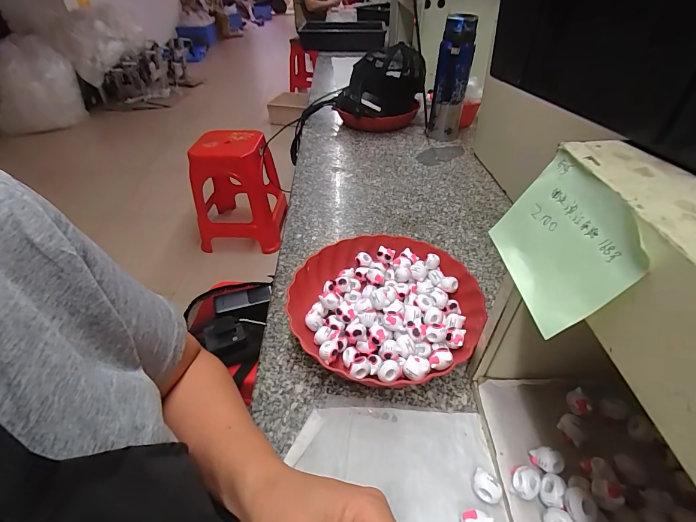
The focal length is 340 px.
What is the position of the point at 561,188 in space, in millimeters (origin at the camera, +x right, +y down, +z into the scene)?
(128, -44, 207)

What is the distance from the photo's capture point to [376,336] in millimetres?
404

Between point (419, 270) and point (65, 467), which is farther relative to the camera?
point (419, 270)

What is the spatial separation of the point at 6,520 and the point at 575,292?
272 millimetres

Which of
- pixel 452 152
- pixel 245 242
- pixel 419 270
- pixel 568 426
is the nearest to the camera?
pixel 568 426

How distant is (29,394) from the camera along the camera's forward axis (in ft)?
0.506

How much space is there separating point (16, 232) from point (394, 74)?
42.74 inches

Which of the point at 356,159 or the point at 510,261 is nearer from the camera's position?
the point at 510,261

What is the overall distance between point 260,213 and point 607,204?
5.661ft

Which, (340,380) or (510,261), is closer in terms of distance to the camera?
(510,261)

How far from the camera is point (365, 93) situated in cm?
98.9

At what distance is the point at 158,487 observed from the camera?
0.185 m

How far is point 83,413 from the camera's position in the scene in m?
0.170

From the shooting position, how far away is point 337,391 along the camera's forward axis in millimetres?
392

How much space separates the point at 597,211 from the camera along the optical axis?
0.182 metres

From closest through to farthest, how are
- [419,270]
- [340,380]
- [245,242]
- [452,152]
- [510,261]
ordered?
[510,261] < [340,380] < [419,270] < [452,152] < [245,242]

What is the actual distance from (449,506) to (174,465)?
0.783 feet

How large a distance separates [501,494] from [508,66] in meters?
0.370

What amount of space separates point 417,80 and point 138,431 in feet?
3.645

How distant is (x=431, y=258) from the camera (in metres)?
0.495

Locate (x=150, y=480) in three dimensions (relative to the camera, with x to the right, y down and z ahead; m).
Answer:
(-0.104, 0.116, 0.182)

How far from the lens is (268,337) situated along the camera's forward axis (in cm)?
45.2

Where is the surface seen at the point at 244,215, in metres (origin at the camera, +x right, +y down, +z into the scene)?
(-0.688, -0.306, 2.299)
